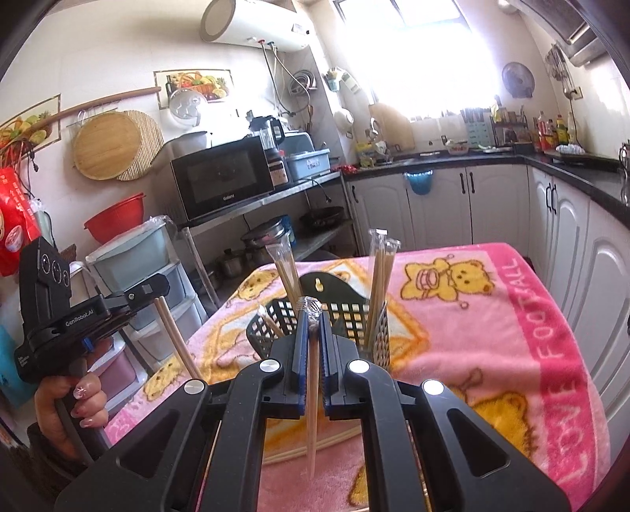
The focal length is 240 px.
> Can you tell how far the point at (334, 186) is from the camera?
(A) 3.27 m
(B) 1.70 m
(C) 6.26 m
(B)
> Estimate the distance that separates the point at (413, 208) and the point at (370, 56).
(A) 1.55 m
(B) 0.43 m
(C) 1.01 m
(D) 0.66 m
(A)
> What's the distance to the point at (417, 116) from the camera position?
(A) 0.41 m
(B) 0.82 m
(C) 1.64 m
(C)
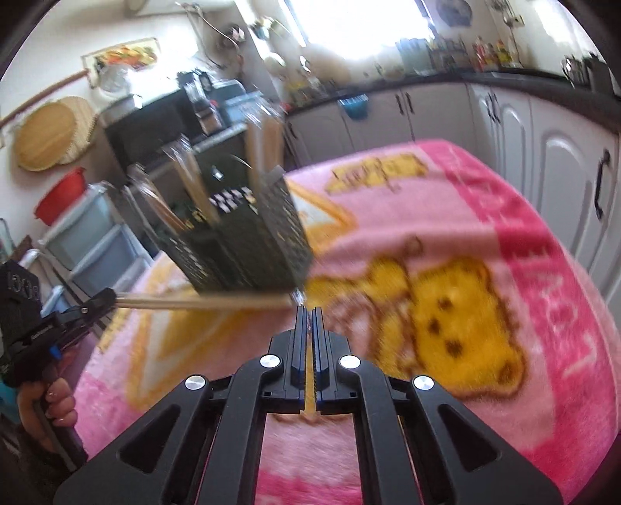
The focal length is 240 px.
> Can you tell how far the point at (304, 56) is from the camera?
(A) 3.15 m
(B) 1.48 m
(B)
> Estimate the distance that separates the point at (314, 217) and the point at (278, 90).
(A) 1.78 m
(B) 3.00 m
(A)
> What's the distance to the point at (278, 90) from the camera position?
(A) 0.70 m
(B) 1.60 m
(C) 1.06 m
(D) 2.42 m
(B)
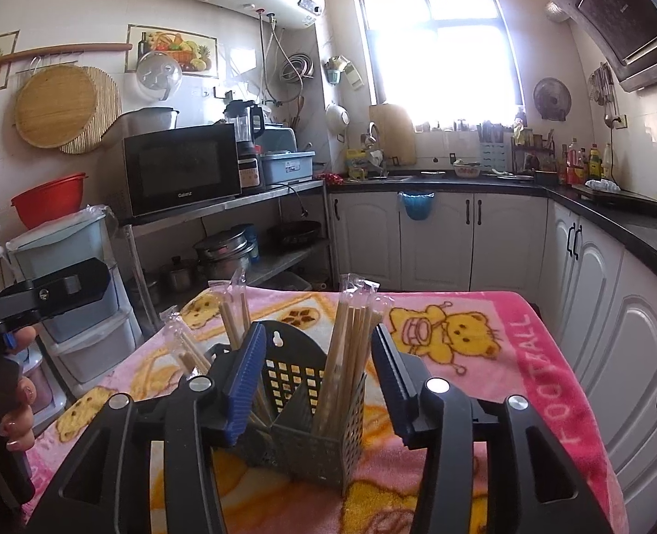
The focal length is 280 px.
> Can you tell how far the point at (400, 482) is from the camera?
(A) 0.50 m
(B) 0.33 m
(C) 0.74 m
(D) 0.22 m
(D)
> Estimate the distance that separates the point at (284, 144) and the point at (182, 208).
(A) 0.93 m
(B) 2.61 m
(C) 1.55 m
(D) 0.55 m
(A)
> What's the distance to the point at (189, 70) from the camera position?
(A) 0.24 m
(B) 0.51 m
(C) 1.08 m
(C)
